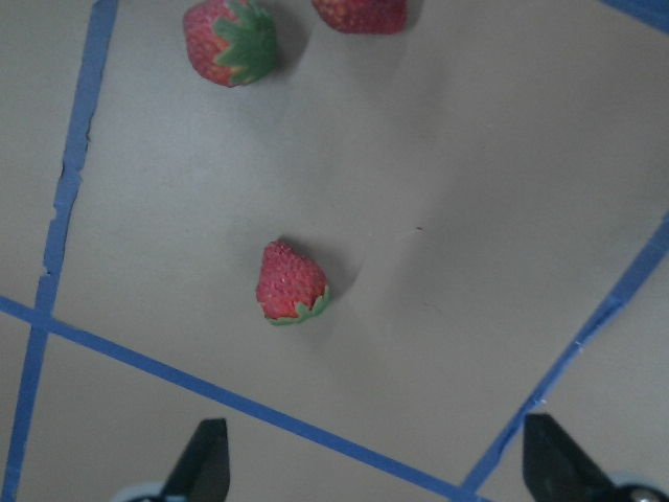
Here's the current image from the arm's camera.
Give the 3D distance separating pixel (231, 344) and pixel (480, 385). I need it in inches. 4.9 inches.
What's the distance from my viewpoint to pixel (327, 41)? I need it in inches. 7.3 inches.
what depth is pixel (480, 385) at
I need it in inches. 9.3 inches.
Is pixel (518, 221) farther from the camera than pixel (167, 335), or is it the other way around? Pixel (167, 335).
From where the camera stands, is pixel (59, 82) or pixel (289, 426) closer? Pixel (59, 82).
